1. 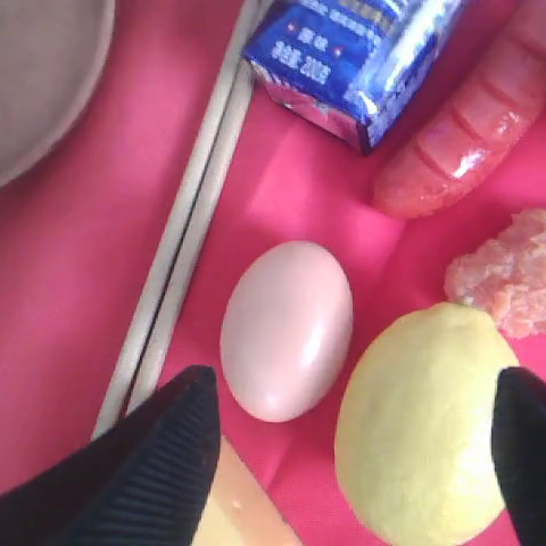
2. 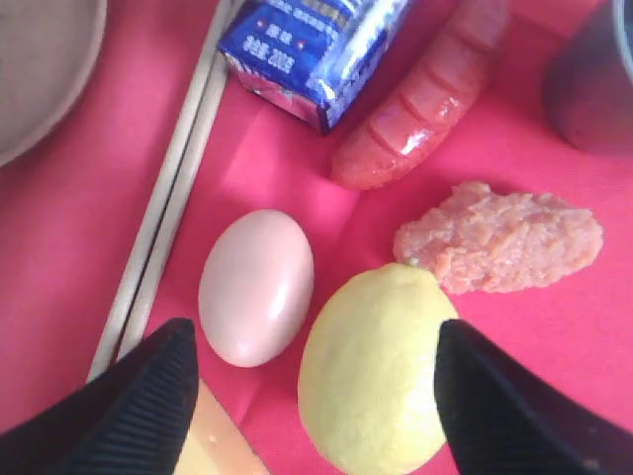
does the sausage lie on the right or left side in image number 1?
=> Right.
